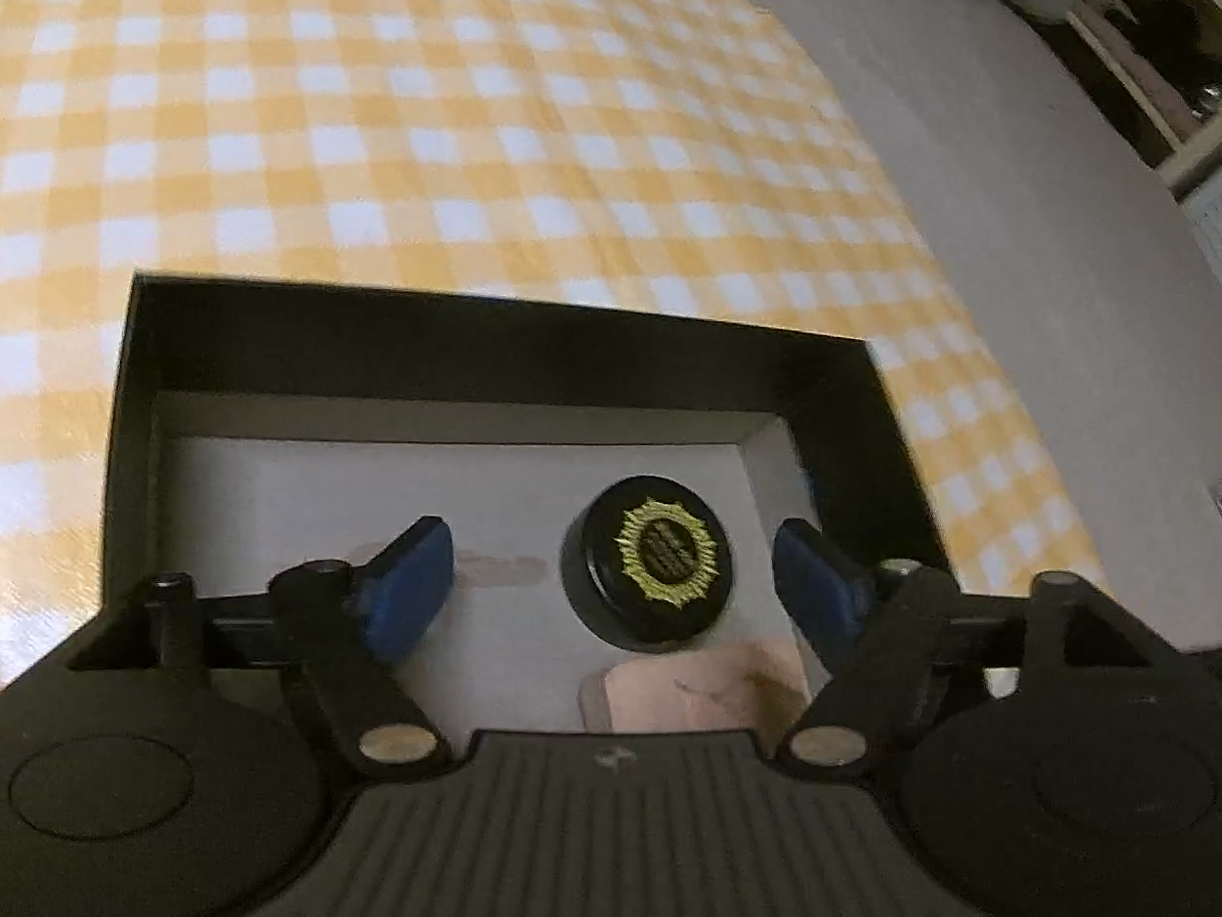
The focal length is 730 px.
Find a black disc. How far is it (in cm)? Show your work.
Location: (644, 560)
Endpoints: (597, 497), (698, 634)
Size in the image = √((698 − 597)² + (634 − 497)²) = 170 px
Actual size ≈ 4.7 cm
Depth = focal length × actual size ÷ size in the image = 730 × 4.7 ÷ 170 = 20.2 cm
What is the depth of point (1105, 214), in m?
0.703
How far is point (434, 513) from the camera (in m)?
0.189
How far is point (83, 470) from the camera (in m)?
0.148
